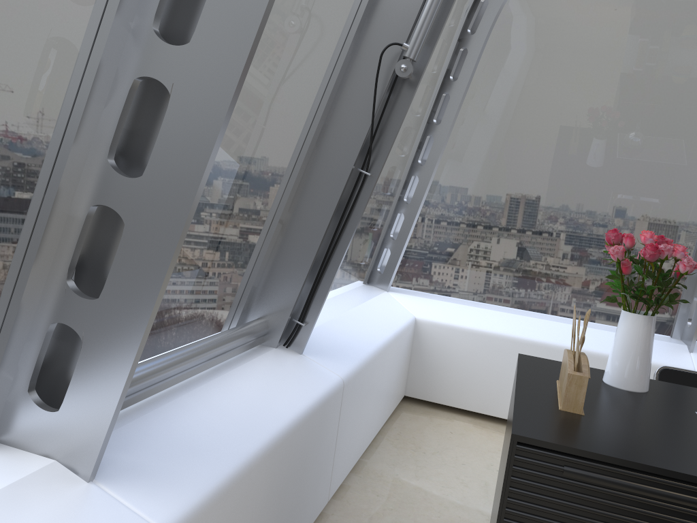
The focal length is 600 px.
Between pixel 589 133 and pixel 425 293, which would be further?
pixel 425 293

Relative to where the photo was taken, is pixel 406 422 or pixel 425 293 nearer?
pixel 406 422

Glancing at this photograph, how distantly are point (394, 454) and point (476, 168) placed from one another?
2.07 metres

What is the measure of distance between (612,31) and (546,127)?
0.68 meters

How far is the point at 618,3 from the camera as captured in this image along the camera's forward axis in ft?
12.0

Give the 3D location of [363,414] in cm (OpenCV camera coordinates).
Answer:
(8, 79, 314)

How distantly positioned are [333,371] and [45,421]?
4.66 ft

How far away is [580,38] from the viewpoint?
3.81 meters

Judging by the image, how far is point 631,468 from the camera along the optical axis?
5.20 ft

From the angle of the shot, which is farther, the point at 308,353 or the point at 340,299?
the point at 340,299

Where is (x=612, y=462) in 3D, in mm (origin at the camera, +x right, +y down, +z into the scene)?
(690, 525, 1575)

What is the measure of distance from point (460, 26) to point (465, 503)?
290 centimetres

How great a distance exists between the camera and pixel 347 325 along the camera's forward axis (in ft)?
11.2

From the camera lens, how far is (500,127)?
13.6 ft

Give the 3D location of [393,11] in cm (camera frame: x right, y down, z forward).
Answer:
(18, -98, 238)

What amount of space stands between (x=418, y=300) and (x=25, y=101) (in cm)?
360

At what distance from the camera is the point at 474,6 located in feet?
12.8

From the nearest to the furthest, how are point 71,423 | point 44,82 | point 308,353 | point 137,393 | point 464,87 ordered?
point 44,82 → point 71,423 → point 137,393 → point 308,353 → point 464,87

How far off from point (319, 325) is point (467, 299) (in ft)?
6.03

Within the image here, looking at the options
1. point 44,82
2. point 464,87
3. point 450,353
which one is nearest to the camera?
point 44,82

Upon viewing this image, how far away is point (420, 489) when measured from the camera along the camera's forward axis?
307cm

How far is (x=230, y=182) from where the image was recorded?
6.71ft

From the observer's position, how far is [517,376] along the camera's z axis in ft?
7.30
